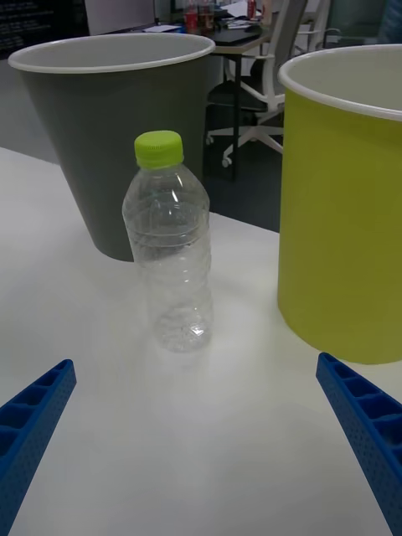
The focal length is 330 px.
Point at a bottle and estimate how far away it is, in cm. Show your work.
Position in the image: (172, 251)
Edge pixels: (130, 243), (209, 240)
Size in pixels = √((209 - 130)² + (243 - 240)²) = 79 px
True size ≈ 6.2 cm
Depth = focal length × true size / size in pixels = 330 × 6.2 / 79 = 25.9 cm
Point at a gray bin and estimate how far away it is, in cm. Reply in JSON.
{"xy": [108, 126], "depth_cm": 30.1}
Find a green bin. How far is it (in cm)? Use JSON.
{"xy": [342, 218], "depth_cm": 21.8}
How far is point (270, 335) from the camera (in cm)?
34.1
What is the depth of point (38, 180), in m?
0.62
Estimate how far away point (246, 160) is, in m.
2.32
